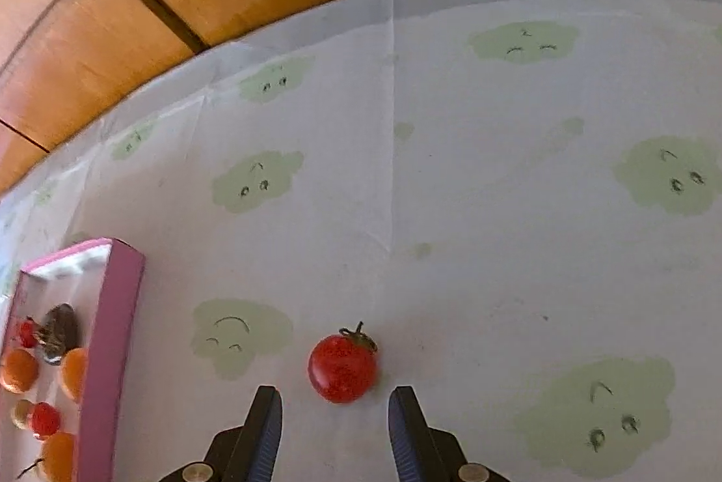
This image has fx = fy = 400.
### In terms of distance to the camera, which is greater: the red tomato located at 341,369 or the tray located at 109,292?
The tray.

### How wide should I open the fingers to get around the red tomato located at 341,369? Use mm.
30mm.

